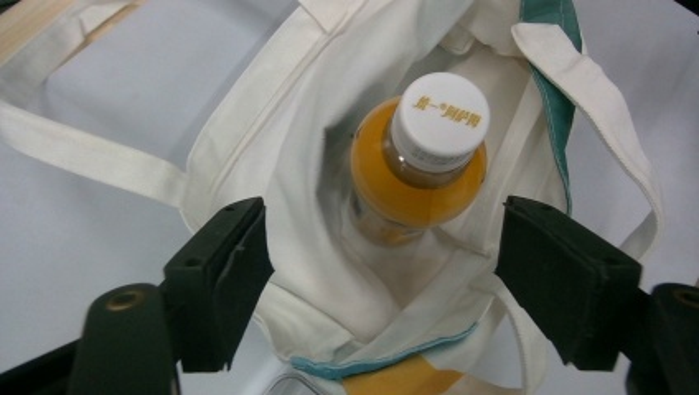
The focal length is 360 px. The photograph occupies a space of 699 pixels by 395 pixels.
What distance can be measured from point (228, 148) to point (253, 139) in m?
0.019

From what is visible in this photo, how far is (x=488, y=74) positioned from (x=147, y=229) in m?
0.301

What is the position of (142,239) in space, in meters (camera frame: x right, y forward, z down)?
(-0.150, 0.258, 0.030)

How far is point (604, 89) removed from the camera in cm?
19.5

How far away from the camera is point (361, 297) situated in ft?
0.637

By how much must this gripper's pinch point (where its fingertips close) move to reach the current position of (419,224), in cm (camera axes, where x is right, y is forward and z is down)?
(2.0, 3.9, 0.4)

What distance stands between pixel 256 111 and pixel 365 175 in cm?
13.9

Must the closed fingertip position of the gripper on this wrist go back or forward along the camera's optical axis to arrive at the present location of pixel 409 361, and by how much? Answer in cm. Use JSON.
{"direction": "forward", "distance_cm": 5.7}

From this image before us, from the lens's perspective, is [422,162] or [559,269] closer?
[559,269]

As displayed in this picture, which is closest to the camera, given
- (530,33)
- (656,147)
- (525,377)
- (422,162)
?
(422,162)

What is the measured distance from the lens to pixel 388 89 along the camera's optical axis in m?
0.224

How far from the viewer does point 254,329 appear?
9.77 inches

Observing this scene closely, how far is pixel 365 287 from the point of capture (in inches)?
7.73

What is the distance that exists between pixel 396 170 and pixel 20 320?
0.275 m

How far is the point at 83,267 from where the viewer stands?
0.250 metres

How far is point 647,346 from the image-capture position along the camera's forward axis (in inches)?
2.52

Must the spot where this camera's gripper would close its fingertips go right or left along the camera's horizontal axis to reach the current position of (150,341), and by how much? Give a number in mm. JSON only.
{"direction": "left", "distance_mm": 40}

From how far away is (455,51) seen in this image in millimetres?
298

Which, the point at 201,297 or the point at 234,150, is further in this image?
the point at 234,150

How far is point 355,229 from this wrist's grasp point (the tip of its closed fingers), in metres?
0.155

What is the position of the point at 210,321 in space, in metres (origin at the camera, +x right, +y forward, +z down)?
(-0.027, 0.070, 0.024)

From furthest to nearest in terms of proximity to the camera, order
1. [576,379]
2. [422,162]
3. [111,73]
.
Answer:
[111,73], [576,379], [422,162]

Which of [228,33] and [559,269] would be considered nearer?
[559,269]

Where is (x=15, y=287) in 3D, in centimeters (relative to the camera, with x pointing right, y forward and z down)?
(-22.8, 24.3, 6.1)

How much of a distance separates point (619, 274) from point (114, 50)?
1.182ft

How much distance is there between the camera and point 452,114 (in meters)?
0.114

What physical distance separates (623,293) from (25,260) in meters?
0.332
